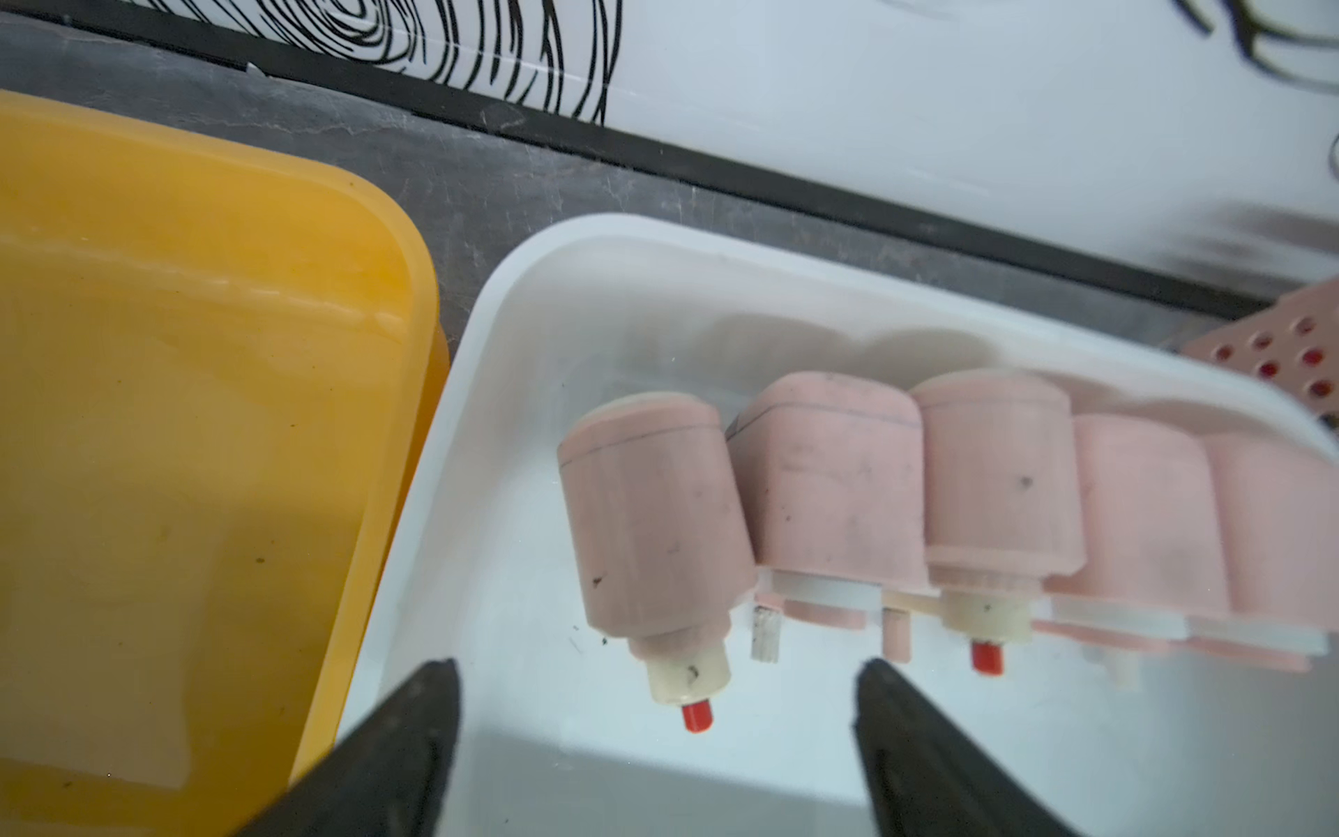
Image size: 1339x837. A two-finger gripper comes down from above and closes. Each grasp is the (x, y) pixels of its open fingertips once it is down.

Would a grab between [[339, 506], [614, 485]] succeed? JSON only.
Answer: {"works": false, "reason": "finger_hits_object"}

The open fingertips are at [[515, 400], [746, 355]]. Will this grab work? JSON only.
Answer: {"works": false, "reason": "slips"}

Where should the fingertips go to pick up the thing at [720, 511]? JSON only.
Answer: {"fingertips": [[547, 596], [762, 533]]}

